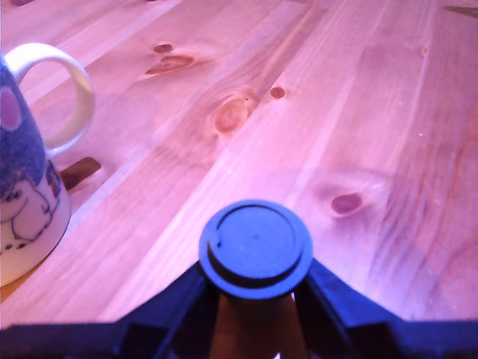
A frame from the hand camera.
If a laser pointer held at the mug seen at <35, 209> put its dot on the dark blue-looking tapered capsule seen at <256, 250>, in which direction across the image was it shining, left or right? right
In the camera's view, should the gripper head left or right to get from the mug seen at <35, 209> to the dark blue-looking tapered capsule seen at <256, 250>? right
